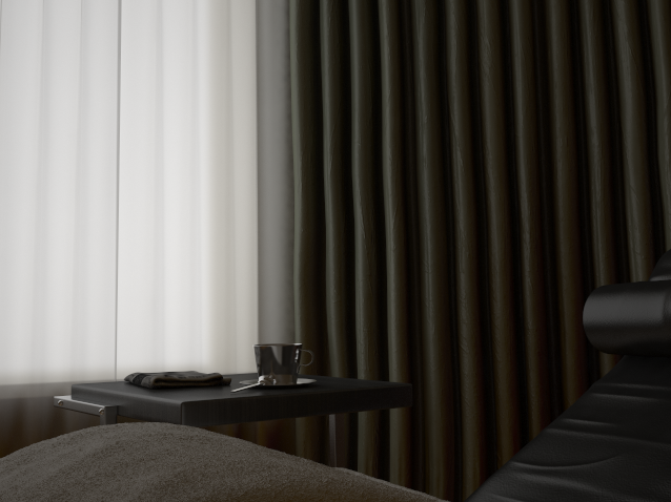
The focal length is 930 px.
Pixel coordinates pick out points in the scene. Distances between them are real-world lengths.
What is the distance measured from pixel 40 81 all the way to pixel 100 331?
714 millimetres

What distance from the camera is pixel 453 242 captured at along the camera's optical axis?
8.84 feet

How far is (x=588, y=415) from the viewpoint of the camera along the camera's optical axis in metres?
1.65

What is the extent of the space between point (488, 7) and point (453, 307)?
87 centimetres

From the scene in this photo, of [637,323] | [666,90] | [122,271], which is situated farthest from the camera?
[122,271]

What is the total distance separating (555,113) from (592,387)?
1085 mm

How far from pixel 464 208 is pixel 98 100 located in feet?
3.57

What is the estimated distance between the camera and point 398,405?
181 cm

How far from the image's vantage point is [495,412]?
2.60 m

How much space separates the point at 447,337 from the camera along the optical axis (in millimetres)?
2617

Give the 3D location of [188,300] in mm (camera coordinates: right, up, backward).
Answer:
(-426, -143, -2713)

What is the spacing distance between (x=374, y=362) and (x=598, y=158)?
850mm

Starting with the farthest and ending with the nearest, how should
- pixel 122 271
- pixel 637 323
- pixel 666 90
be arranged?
pixel 122 271, pixel 666 90, pixel 637 323

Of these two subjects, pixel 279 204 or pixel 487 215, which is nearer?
pixel 487 215

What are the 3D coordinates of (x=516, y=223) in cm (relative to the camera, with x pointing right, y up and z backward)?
(52, 8, -268)

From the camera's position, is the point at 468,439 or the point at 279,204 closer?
the point at 468,439

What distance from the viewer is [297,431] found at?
2776 mm

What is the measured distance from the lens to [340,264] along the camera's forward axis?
2734 mm

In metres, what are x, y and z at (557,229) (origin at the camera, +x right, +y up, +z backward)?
(0.62, 0.06, -2.60)

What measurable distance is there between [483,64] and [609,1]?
41 centimetres

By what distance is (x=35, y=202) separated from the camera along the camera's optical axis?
2533 mm

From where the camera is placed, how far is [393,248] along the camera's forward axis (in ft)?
8.69
